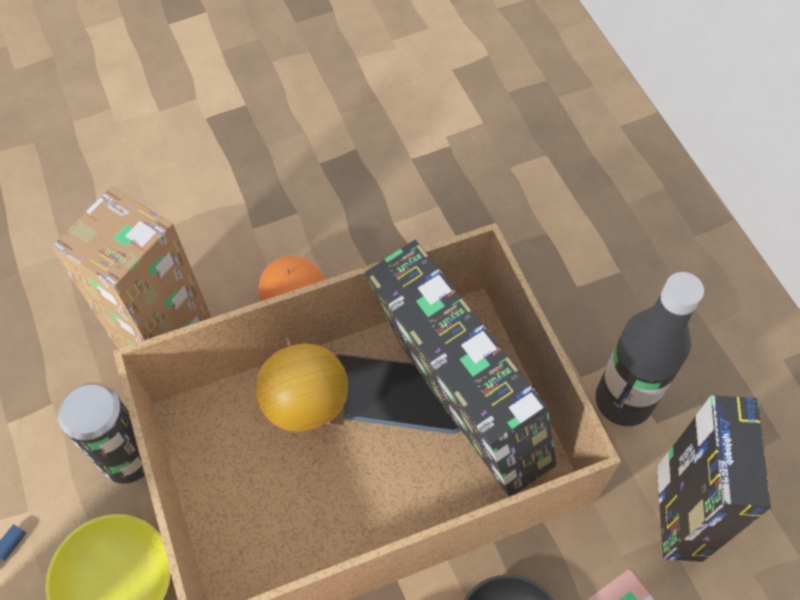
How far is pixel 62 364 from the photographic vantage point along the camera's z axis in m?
0.957

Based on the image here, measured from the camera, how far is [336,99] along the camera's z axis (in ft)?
3.690

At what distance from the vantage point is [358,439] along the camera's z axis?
0.912 meters

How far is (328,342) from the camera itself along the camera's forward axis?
0.964 metres

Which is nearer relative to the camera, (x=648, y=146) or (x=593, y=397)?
(x=593, y=397)

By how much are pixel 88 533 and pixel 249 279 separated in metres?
0.310

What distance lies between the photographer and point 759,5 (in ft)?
7.166

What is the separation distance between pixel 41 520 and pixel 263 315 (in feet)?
0.958

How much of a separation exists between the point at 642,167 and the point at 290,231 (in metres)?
0.417

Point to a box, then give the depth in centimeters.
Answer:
(131,270), 78.0 centimeters

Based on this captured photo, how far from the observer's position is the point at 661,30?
84.58 inches

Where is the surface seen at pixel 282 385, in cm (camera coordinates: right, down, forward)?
(-10.2, 7.4, 79.3)

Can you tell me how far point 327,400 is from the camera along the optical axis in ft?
2.625

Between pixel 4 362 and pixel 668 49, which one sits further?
pixel 668 49

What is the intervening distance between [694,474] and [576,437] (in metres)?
0.119

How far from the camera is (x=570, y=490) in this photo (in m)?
0.800

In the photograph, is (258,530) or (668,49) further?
(668,49)

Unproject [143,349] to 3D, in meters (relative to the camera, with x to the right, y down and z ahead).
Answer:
(-0.234, 0.045, 0.836)
